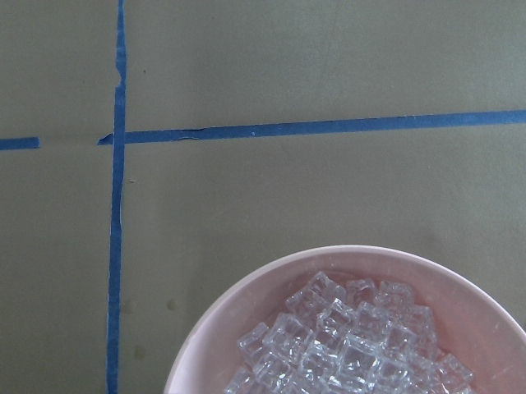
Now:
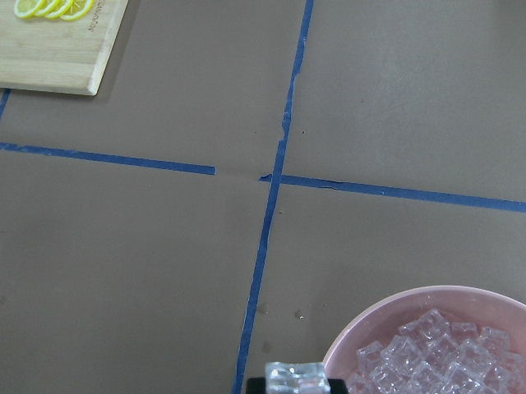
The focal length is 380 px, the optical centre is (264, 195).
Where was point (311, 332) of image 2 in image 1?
[190, 324]
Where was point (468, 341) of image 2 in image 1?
[363, 304]
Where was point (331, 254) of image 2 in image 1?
[201, 222]
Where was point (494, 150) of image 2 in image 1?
[379, 56]
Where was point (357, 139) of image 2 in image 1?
[213, 70]
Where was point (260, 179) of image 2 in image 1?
[98, 143]
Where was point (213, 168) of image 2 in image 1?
[36, 139]
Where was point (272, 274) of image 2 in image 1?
[133, 262]
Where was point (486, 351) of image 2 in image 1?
[386, 312]
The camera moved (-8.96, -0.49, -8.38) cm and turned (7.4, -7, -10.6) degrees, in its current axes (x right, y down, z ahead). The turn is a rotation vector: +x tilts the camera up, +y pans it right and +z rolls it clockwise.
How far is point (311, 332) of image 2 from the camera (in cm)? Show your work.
Same point in image 1: (190, 324)
Lens distortion: small
With the camera's turn undone = (190, 324) rotated by (-7.4, 7, 10.6) degrees = (207, 366)
Shift in x = 207 − 311 = -104 px
Pixels from centre = 207 − 264 = -57 px
Depth = (focal length × move right − pixels from centre × move ahead) / shift = (380 × (-8.96) − (-57) × (-8.38)) / (-104) = (-3404.8 − 477.66) / (-104) = -3882.46 / (-104) = 37.3 cm
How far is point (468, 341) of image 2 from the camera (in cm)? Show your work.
Same point in image 1: (363, 304)
Lens distortion: small
With the camera's turn undone = (363, 304) rotated by (-7.4, 7, 10.6) degrees = (392, 388)
Shift in x = 392 − 468 = -76 px
Pixels from centre = 392 − 264 = 128 px
Depth = (focal length × move right − pixels from centre × move ahead) / shift = (380 × (-8.96) − 128 × (-8.38)) / (-76) = (-3404.8 − (-1072.64)) / (-76) = -2332.16 / (-76) = 30.7 cm
